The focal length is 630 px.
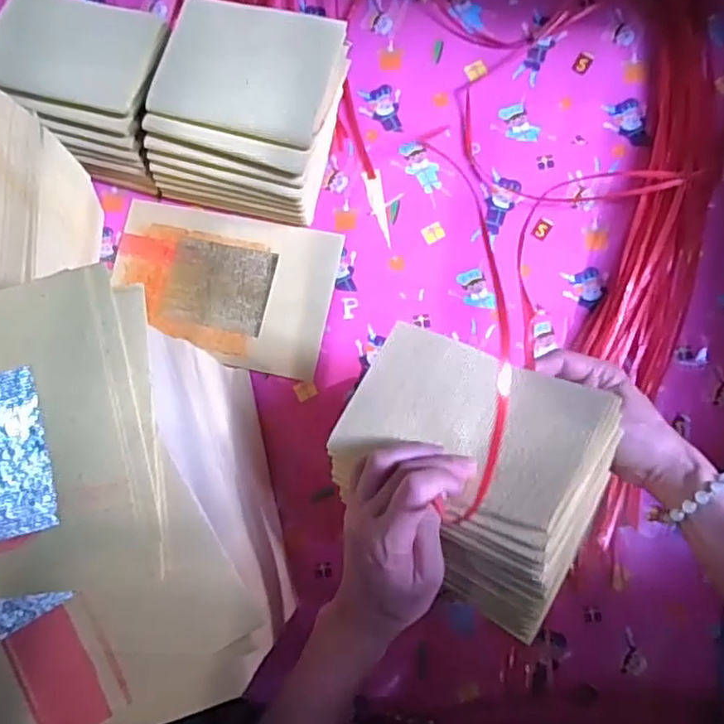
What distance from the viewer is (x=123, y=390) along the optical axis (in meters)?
0.34

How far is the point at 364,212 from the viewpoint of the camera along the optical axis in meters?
0.65

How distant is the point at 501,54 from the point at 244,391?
1.436ft

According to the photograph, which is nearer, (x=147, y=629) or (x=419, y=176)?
(x=147, y=629)

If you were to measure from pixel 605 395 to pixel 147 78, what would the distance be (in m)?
0.47

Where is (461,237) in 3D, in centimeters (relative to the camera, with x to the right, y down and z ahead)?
(10.0, -12.6, 64.0)

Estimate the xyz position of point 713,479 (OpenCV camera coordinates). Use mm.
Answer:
(237, 79, 428)

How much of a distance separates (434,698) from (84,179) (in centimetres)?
56.2

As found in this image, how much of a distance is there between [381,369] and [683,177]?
1.213 ft

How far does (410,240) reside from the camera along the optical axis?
2.106ft

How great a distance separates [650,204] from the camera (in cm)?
60.4

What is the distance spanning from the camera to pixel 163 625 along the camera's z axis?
327 millimetres

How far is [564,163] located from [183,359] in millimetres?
430

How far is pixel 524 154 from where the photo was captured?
25.43 inches

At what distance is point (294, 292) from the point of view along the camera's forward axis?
63.4 cm

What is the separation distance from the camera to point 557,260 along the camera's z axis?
0.63 m

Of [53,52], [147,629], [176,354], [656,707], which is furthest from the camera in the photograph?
[53,52]

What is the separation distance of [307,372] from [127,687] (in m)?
0.34

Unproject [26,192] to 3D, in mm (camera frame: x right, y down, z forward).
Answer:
(-248, -125, 462)

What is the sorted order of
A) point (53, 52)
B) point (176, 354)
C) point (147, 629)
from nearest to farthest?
point (147, 629) < point (176, 354) < point (53, 52)

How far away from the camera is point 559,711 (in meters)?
0.55

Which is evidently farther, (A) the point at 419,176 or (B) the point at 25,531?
(A) the point at 419,176

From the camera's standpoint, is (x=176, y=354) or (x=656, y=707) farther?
(x=656, y=707)
